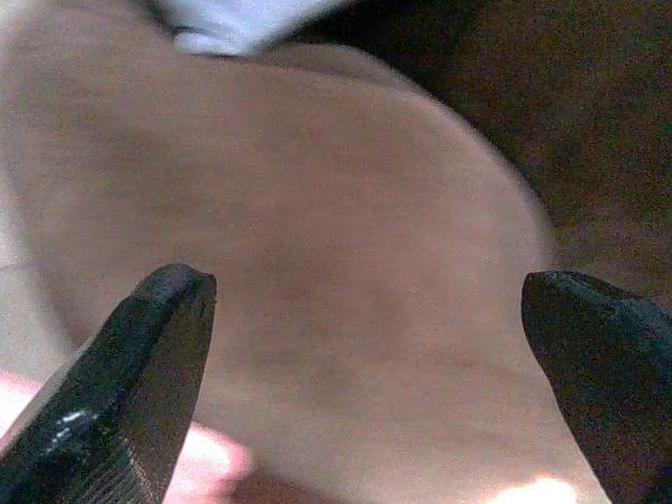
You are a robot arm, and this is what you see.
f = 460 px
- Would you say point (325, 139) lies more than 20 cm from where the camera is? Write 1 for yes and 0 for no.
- 1
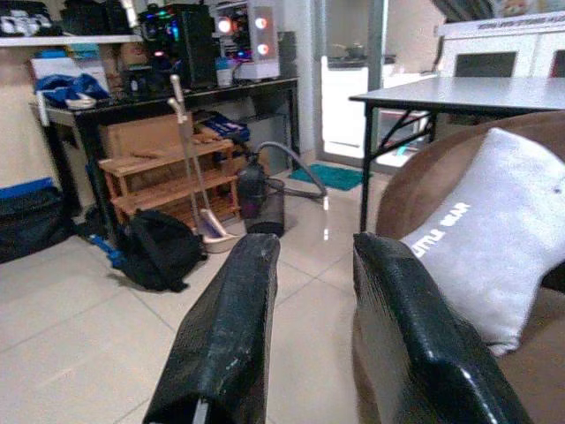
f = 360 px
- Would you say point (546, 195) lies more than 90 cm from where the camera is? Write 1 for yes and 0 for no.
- 0
